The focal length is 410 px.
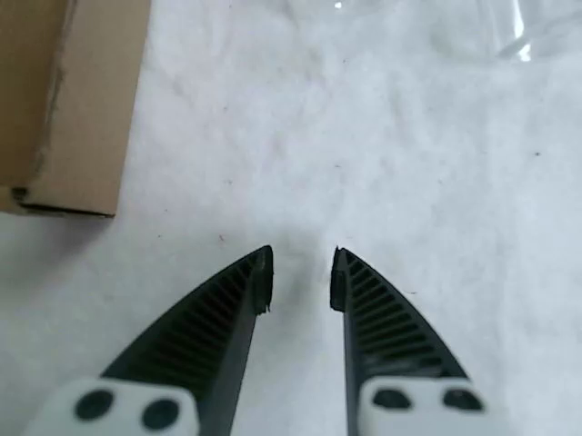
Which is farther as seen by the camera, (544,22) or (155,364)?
(544,22)

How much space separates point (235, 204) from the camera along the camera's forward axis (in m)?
0.18

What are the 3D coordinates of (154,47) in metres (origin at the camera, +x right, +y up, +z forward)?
(-0.067, 0.078, 0.188)

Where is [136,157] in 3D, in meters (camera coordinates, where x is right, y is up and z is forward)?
(-0.071, 0.027, 0.180)

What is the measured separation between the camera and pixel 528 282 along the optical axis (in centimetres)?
19.0

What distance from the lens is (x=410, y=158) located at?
19.2 cm

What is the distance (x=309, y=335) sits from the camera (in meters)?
0.18

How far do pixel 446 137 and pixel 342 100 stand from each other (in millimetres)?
52

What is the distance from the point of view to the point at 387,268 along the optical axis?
18.7cm

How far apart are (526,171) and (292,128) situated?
11.3cm

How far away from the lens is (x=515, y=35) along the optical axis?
20.3cm

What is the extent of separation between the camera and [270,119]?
0.616ft

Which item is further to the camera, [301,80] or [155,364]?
[301,80]

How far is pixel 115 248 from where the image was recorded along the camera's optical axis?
174 millimetres

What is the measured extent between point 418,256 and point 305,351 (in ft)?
0.22

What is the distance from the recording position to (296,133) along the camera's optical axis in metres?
0.19

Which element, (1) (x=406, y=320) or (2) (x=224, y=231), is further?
(2) (x=224, y=231)

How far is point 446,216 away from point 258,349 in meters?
0.10

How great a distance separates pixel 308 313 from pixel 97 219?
0.10 metres

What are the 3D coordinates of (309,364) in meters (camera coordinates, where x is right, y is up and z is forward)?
(0.004, -0.064, 0.178)

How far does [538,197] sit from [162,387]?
0.19 meters
